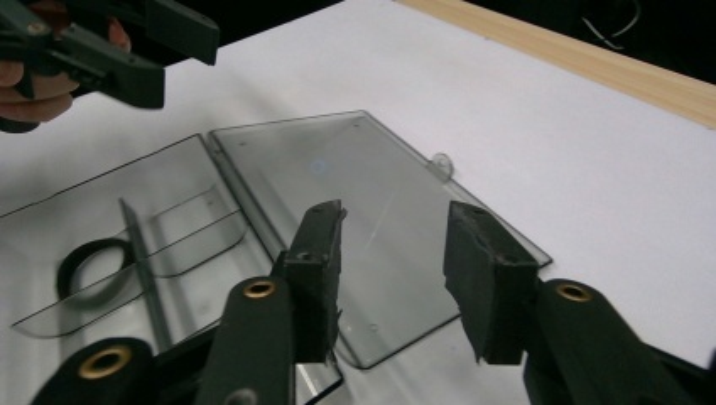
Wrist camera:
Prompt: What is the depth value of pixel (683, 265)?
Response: 18.8 cm

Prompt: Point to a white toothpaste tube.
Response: Not in this picture

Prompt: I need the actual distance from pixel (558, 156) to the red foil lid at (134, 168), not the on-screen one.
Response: No red foil lid in this image

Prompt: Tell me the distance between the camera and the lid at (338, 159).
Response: 27.3 cm

